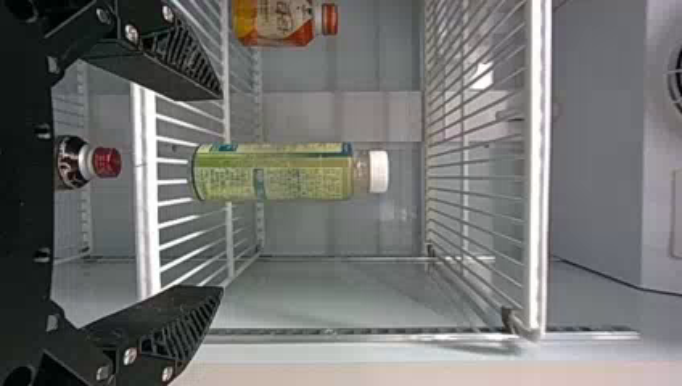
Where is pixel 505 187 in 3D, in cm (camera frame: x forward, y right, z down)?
(59.3, 27.1, -0.7)

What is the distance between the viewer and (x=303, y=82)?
58.4 centimetres

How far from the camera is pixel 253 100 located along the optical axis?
572 millimetres

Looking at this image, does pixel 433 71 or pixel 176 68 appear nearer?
pixel 176 68

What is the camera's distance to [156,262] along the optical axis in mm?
254

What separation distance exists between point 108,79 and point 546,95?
64.1 centimetres

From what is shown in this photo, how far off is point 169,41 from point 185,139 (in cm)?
48.9

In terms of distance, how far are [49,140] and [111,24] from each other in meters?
0.045

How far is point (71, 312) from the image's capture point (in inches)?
13.68

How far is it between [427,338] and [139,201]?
242 millimetres

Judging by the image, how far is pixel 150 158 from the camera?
24.9 centimetres

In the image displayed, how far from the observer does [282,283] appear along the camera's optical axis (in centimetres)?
43.7

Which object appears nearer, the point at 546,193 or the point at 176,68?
the point at 176,68

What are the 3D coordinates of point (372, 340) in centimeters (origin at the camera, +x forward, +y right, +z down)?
(28.3, 2.1, 12.1)

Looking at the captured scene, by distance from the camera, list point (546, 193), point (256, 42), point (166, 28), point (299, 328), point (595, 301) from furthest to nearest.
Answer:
point (256, 42), point (595, 301), point (299, 328), point (546, 193), point (166, 28)

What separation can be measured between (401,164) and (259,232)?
0.265 m

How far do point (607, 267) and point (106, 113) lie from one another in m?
0.773

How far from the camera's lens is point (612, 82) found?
43.0 centimetres

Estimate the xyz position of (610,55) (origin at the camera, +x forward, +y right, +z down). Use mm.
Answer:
(432, 330, -170)

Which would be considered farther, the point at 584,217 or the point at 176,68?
the point at 584,217

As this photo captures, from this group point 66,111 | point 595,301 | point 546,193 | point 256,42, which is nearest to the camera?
point 546,193

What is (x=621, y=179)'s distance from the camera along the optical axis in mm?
417

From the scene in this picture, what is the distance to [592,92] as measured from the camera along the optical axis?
460 mm
